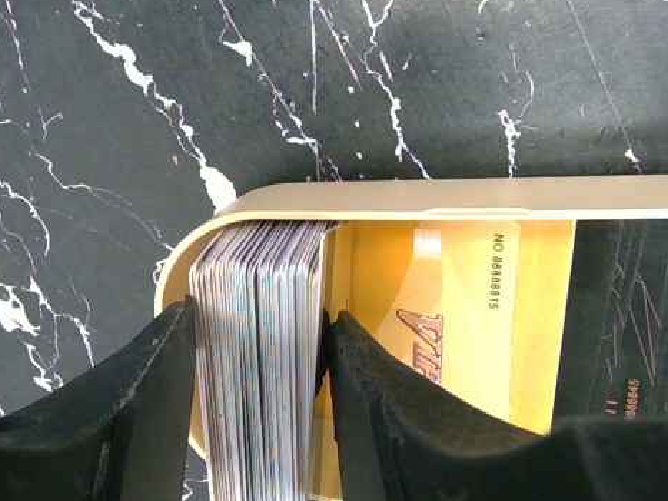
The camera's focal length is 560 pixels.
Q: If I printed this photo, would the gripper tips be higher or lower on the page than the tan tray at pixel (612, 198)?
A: The gripper tips are lower in the photo.
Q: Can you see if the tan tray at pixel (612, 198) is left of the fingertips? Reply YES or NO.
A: NO.
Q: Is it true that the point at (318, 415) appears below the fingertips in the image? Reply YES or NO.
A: YES.
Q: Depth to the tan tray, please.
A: Close to 0.136 meters.
